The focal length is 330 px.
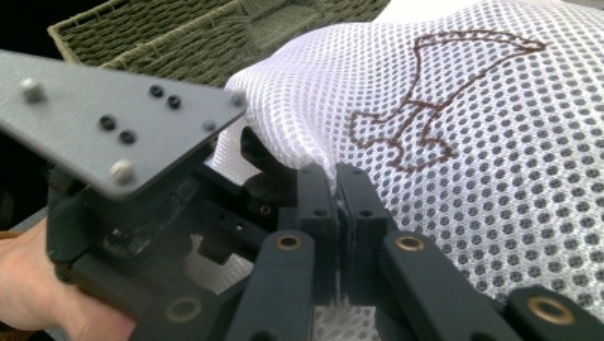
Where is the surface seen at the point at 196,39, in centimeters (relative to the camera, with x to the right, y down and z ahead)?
(-9.3, -11.4, 28.4)

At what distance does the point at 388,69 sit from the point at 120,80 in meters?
0.123

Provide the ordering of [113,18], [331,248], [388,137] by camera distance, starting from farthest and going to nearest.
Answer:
[113,18]
[388,137]
[331,248]

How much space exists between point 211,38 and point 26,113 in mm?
233

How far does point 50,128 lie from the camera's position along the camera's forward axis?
0.277 feet

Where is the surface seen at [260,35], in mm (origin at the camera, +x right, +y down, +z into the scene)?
(-41, -134, 323)

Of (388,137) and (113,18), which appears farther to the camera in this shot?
(113,18)

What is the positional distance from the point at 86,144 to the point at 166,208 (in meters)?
0.056

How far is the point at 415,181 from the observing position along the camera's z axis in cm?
12.1

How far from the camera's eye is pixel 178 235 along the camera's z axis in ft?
0.476

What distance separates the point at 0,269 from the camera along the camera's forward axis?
15.0 centimetres

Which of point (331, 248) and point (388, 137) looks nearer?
point (331, 248)

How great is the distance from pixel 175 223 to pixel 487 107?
13.1 cm

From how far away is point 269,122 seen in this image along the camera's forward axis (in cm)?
13.1

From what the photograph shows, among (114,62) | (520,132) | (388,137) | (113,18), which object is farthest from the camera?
(113,18)

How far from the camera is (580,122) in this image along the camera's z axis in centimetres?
9.4

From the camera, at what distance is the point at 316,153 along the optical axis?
116 millimetres

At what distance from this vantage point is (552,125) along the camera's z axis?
0.097 metres

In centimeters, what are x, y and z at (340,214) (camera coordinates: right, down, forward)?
(1.0, 1.2, 8.7)

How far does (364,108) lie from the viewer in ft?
0.514

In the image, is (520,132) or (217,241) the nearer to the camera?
(520,132)

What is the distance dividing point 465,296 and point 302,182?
0.167 feet
